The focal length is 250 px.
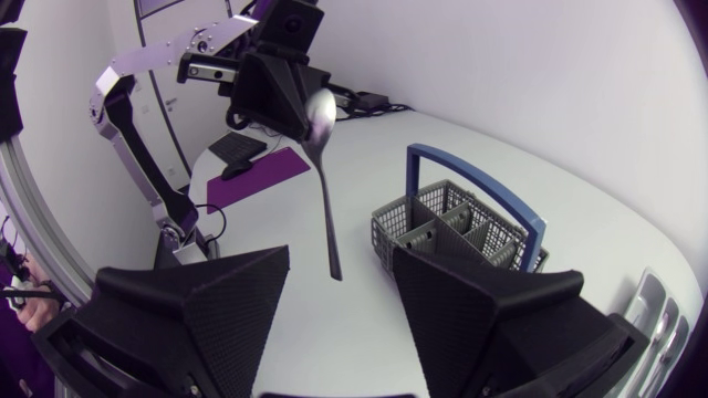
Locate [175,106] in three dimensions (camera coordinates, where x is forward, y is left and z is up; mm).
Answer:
(2203, 1842, 872)

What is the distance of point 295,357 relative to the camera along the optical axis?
0.988 feet

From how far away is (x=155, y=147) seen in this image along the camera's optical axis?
2258 millimetres

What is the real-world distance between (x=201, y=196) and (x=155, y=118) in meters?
2.24

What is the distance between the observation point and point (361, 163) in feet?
2.45

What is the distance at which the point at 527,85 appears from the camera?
1.792ft

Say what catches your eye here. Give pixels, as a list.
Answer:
- spoon [326,199]

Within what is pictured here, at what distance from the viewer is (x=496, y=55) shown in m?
0.59

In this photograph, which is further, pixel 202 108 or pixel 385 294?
pixel 202 108

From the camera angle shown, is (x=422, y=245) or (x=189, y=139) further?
(x=189, y=139)

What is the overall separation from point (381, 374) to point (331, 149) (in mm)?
720

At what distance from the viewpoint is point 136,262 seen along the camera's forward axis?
4.352 feet

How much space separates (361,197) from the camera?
0.60m

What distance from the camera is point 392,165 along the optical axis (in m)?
0.70

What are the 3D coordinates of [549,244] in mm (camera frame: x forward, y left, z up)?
(354, -394, -113)

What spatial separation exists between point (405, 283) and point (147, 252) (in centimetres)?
221.3

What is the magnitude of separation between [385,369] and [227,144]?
115.0 centimetres

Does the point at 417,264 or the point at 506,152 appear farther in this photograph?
the point at 506,152
